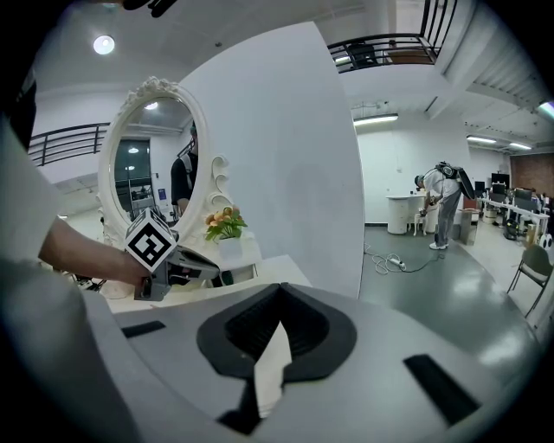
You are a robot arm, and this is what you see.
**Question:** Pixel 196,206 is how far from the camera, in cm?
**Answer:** 39.5cm from the camera.

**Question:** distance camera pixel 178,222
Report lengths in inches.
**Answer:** About 15.4in.

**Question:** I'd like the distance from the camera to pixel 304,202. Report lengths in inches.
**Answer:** Looks like 22.2in.

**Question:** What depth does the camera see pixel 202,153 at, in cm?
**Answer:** It's about 37.2cm away.

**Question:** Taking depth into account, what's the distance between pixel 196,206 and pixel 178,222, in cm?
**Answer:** My estimate is 9.1cm.

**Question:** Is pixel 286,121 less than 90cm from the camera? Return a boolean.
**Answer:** true

